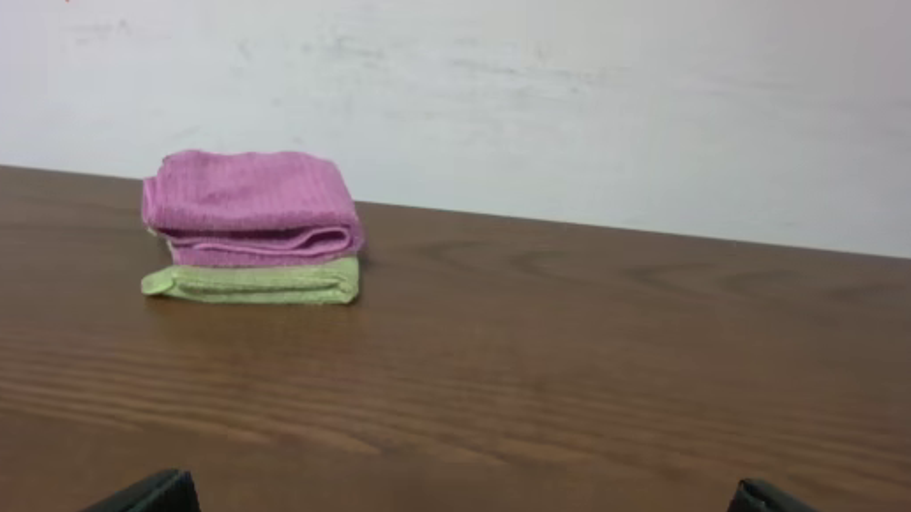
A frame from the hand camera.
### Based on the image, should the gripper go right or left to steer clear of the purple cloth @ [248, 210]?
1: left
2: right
2

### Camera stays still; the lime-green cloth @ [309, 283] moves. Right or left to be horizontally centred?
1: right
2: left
1

